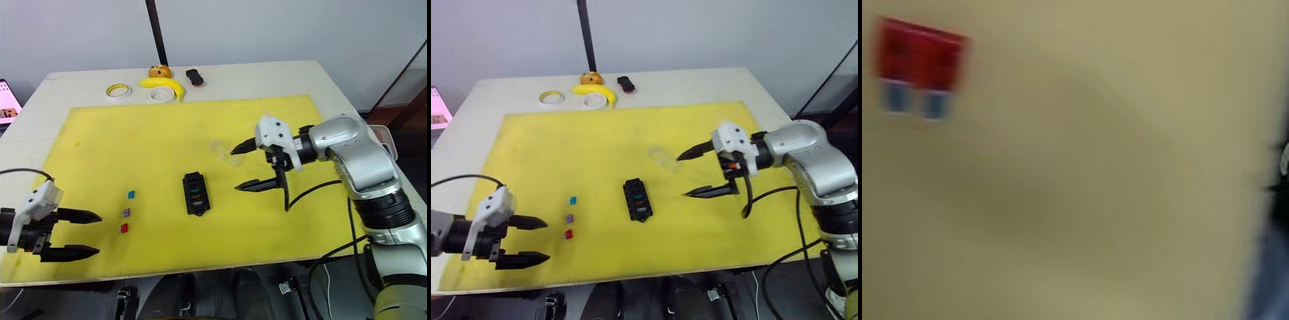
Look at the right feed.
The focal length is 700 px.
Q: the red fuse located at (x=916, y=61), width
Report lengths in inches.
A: 0.7 inches.
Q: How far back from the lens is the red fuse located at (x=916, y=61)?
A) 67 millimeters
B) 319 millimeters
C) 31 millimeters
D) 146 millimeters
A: D
